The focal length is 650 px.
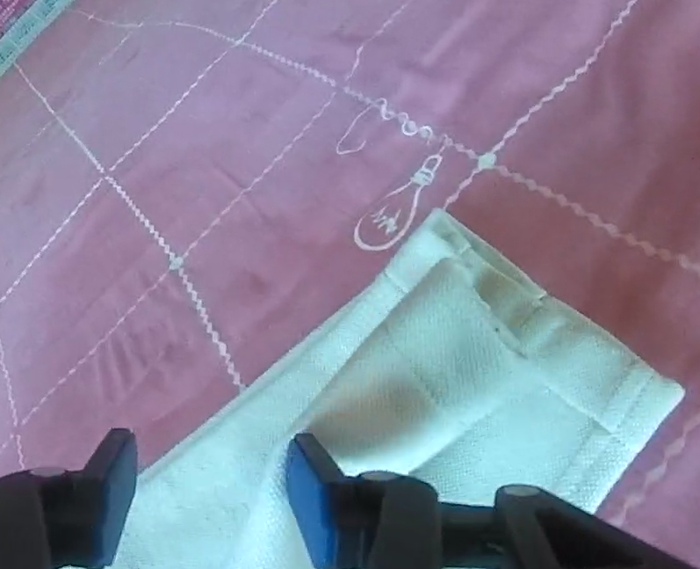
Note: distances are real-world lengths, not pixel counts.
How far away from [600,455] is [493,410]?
0.116 ft

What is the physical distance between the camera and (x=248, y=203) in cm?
34.4

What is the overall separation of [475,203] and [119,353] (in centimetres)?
19.9

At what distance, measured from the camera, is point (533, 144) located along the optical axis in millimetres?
272

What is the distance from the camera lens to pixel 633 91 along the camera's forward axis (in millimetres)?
256

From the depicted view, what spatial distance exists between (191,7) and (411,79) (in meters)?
0.339

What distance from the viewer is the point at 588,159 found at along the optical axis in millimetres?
251

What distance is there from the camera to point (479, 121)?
0.978ft

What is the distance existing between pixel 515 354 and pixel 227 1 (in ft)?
1.463

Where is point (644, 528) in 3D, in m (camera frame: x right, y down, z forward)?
(0.085, 0.065, 0.161)

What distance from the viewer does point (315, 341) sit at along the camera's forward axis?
0.828 ft

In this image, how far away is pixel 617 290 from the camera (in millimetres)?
211

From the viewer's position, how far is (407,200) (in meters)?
0.292

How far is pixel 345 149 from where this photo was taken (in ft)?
1.075

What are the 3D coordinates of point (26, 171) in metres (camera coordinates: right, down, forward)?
(-0.307, -0.111, 0.571)

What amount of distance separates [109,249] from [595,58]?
309 millimetres

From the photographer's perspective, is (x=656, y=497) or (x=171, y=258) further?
(x=171, y=258)

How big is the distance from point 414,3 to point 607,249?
0.737 feet

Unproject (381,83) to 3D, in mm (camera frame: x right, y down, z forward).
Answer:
(20, -108, 346)

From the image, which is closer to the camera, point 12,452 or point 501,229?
point 501,229

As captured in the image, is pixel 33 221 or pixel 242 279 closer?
pixel 242 279

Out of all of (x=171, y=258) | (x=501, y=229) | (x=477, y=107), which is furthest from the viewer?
(x=171, y=258)

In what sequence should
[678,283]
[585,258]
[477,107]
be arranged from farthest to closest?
[477,107] → [585,258] → [678,283]
